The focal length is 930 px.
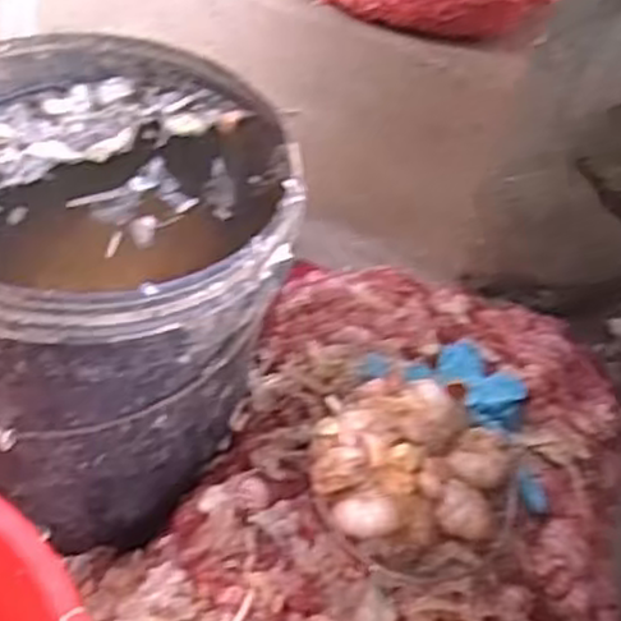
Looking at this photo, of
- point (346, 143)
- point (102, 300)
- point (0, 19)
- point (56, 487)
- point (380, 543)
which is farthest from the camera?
point (346, 143)

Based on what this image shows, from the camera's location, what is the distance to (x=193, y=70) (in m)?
0.870

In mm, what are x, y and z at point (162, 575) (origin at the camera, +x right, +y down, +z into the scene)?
(-121, 216, 769)

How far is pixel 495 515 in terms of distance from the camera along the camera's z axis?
2.504 ft

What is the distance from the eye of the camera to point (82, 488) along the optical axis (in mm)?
814

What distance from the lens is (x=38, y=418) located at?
72.5 centimetres

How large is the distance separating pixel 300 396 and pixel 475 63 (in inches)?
34.02

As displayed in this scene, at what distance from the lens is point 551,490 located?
84.1 cm

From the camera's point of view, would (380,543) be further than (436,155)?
No

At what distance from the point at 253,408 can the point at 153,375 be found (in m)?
0.204

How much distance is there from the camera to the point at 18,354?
2.143 ft

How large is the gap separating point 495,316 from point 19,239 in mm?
524

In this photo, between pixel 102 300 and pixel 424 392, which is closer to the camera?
pixel 102 300

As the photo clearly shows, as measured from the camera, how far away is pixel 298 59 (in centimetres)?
145.1

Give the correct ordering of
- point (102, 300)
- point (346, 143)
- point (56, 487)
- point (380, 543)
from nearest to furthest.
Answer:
point (102, 300) < point (380, 543) < point (56, 487) < point (346, 143)

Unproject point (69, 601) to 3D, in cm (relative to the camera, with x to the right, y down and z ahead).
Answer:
(-15.3, 18.4, 59.5)

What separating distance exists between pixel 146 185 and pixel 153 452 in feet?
0.754

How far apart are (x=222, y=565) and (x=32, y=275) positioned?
0.927ft

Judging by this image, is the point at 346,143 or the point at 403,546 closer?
the point at 403,546

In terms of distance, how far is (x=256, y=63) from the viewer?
1427 mm

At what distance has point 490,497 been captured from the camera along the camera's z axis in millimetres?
786

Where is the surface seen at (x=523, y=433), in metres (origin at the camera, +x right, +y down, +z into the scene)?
(0.190, 0.110, 0.863)

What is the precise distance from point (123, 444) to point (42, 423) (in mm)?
73
